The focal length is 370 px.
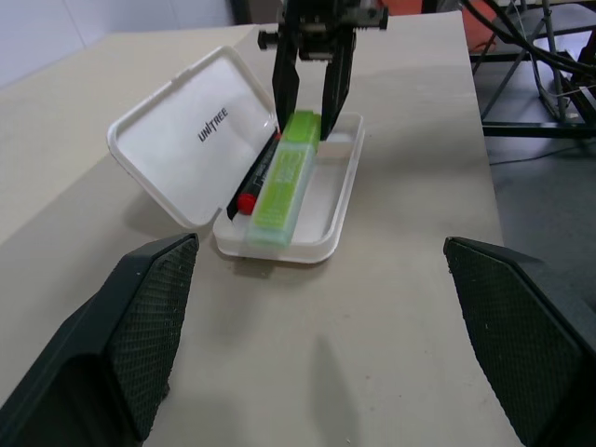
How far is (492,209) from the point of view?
256 mm

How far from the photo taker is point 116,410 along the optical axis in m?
0.063

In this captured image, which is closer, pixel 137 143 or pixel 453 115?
pixel 137 143

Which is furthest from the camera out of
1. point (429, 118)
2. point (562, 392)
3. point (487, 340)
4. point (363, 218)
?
point (429, 118)

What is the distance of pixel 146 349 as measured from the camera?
0.226ft

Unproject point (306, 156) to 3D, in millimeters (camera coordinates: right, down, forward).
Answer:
(6, -44, 236)

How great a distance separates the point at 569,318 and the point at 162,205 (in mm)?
225

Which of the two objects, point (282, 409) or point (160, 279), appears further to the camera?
point (282, 409)

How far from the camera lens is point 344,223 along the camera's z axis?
26.2 cm

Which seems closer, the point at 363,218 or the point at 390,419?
the point at 390,419

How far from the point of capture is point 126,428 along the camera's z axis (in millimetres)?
66

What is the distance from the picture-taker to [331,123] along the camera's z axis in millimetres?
255

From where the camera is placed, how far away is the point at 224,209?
0.268 meters

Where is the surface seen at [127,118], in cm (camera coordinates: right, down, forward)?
(-10.5, -6.6, 22.5)

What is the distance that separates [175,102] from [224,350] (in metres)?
0.177

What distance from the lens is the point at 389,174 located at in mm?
300

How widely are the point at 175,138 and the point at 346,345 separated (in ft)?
0.587

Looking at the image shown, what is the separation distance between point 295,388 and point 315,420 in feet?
0.060

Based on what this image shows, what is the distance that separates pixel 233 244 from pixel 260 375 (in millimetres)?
89

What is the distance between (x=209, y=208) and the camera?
0.870ft

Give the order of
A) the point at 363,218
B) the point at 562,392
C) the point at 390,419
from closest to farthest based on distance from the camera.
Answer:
the point at 562,392 → the point at 390,419 → the point at 363,218

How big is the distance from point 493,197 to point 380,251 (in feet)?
0.330

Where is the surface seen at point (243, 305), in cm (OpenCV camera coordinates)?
(-3.3, 4.9, 22.4)
